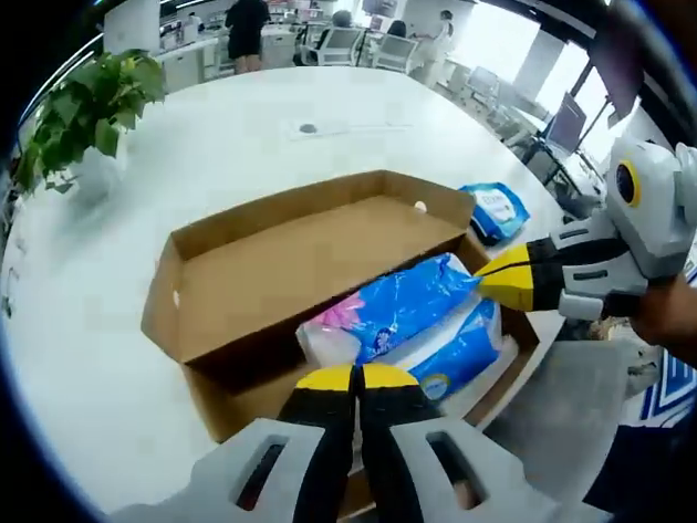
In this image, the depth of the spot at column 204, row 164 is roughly 13.4 in.
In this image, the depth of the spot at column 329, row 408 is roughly 2.6 in.
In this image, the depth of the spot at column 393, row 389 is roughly 3.0 in.
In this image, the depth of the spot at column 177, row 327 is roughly 5.8 in.
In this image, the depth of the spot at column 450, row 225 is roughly 9.7 in.
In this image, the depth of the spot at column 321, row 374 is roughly 3.6 in.
